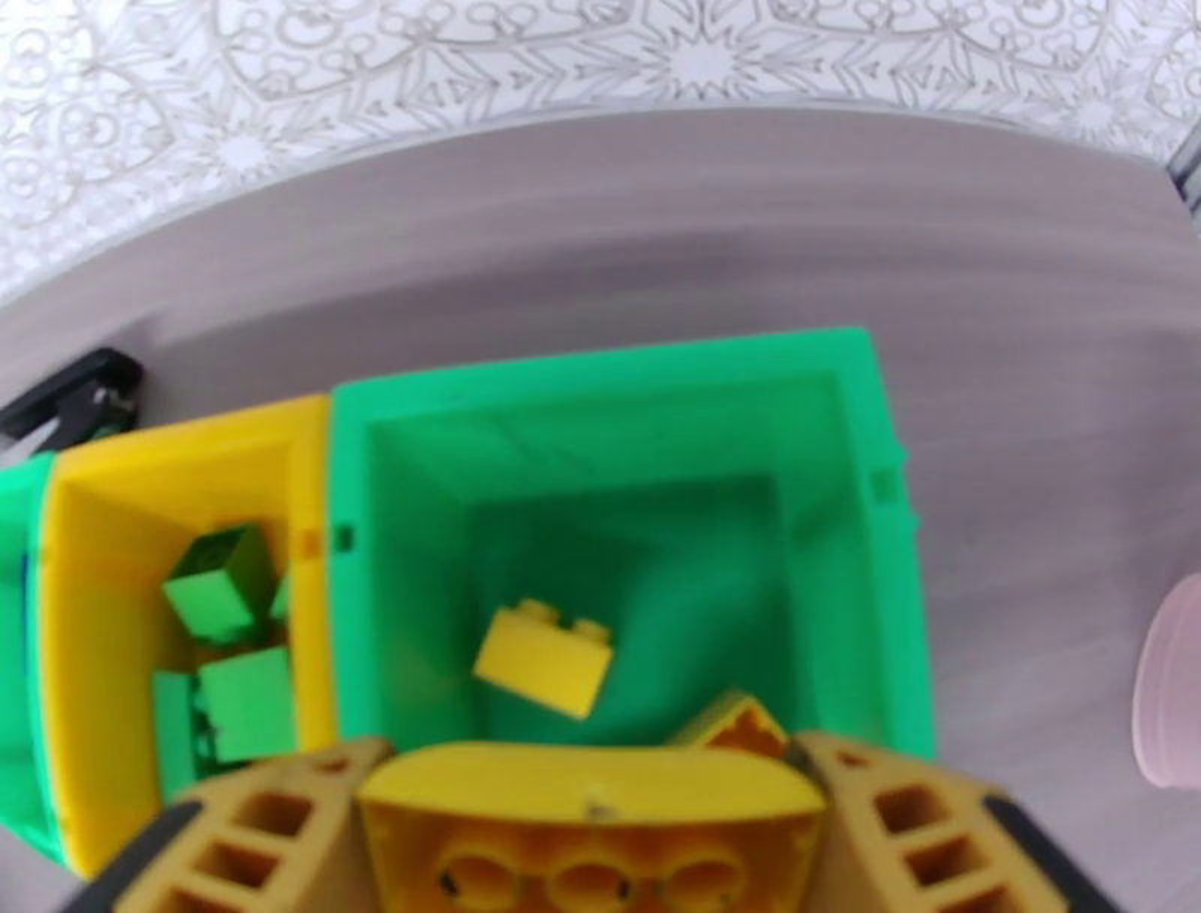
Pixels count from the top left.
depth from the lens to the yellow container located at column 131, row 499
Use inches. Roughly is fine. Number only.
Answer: 6
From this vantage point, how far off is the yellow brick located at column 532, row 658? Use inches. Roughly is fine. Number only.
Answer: 6
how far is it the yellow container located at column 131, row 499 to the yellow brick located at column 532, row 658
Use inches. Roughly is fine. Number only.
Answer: 6
